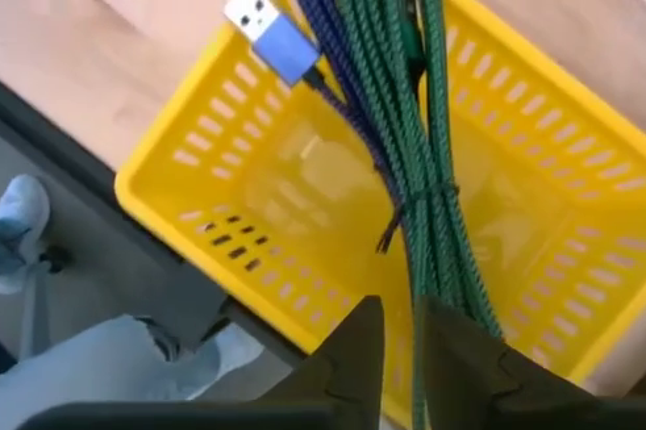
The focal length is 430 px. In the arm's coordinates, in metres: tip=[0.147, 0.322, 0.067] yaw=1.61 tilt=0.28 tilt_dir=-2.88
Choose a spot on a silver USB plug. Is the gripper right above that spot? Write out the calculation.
Silver USB plug: pixel (262, 26)
Spot straight below the gripper: (397, 265)
Gap right in the image ~ -0.042 m
Gap up in the image ~ 0.081 m
Image right, in the arm's axes = (cos(yaw), sin(yaw)) = (cos(1.61), sin(1.61)) = (-0.039, 0.999)
Image up, in the arm's axes = (-sin(yaw), cos(yaw)) = (-0.999, -0.039)
Move = gap right * image right + gap up * image up = -0.042 * (-0.039, 0.999) + 0.081 * (-0.999, -0.039) = (-0.079, -0.045) m
New position = tip + move = (0.147, 0.322) + (-0.079, -0.045) = (0.068, 0.277) m
Distance to move = sqrt((-0.079)**2 + (-0.045)**2) = 0.091 m
Lined up (within 0.02 m)? 0.091 >= 0.02, so no
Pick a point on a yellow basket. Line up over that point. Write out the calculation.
Yellow basket: pixel (207, 171)
Spot straight below the gripper: (397, 265)
Gap right in the image ~ -0.071 m
Gap up in the image ~ 0.040 m
Image right, in the arm's axes = (cos(yaw), sin(yaw)) = (cos(1.61), sin(1.61)) = (-0.039, 0.999)
Image up, in the arm's axes = (-sin(yaw), cos(yaw)) = (-0.999, -0.039)
Move = gap right * image right + gap up * image up = -0.071 * (-0.039, 0.999) + 0.040 * (-0.999, -0.039) = (-0.037, -0.072) m
New position = tip + move = (0.147, 0.322) + (-0.037, -0.072) = (0.110, 0.250) m
Distance to move = sqrt((-0.037)**2 + (-0.072)**2) = 0.081 m
Already lined up (within 0.02 m)? 0.081 >= 0.02, so no
